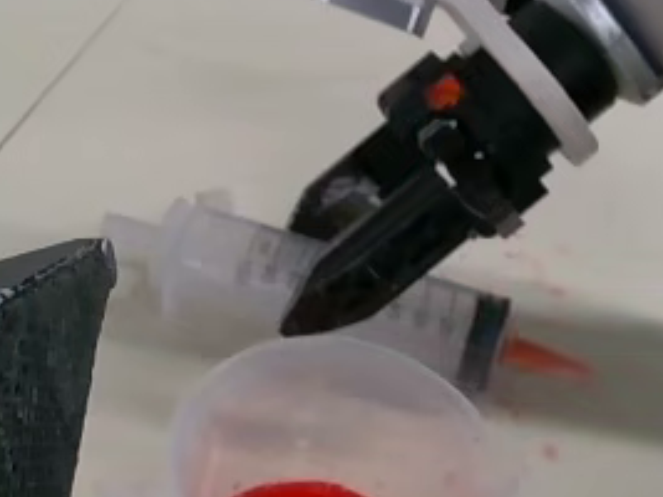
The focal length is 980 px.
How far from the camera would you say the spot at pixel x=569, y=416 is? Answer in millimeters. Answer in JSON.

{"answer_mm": 365}

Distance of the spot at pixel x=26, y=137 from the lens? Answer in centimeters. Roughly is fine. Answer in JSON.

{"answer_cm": 47}

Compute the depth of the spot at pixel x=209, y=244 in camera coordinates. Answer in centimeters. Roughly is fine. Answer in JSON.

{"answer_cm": 36}

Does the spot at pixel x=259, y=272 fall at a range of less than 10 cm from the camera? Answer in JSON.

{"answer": false}

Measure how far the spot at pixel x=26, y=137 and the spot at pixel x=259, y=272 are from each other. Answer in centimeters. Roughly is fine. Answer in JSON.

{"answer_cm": 18}

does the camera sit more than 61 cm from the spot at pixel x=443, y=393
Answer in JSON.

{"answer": false}

